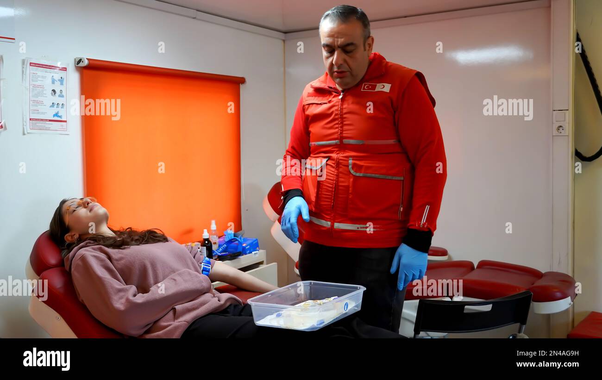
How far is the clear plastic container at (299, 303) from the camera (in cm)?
162.0
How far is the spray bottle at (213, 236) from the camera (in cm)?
335.7
